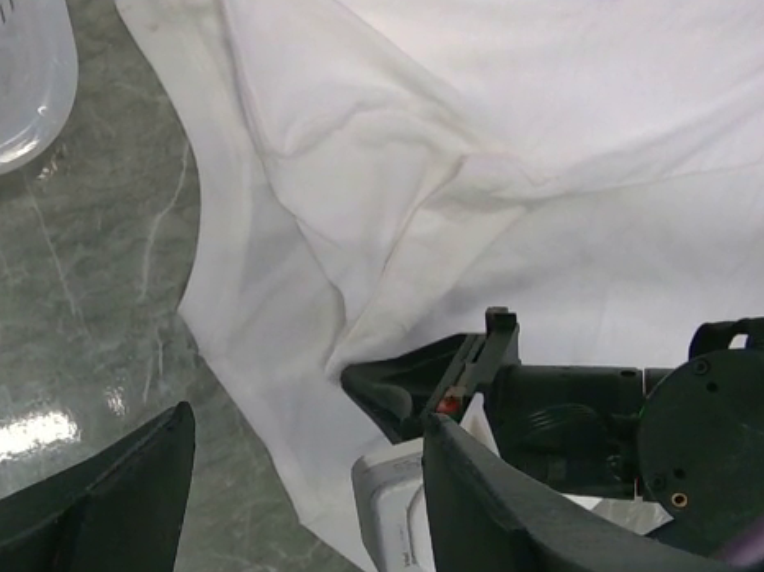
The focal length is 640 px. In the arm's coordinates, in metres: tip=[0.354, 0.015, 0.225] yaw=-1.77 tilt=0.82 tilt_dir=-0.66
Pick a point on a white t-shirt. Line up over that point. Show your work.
White t-shirt: at (499, 149)
Where the gripper would land: (154, 320)
Gap right in the image ≈ 0.221 m
Gap up in the image ≈ 0.101 m
Image right, in the arm's axes = (cos(yaw), sin(yaw)) = (cos(-1.77), sin(-1.77)) = (-0.198, -0.980)
Image up, in the arm's axes = (-sin(yaw), cos(yaw)) = (0.980, -0.198)
Move = gap right × image right + gap up × image up = 0.221 × (-0.198, -0.980) + 0.101 × (0.980, -0.198) = (0.055, -0.237) m
New position = tip + move = (0.354, 0.015) + (0.055, -0.237) = (0.409, -0.222) m
Distance to move = √(0.055² + (-0.237)²) = 0.243 m
Lined up to begin with (within 0.02 m)? 0.243 ≥ 0.02, so no
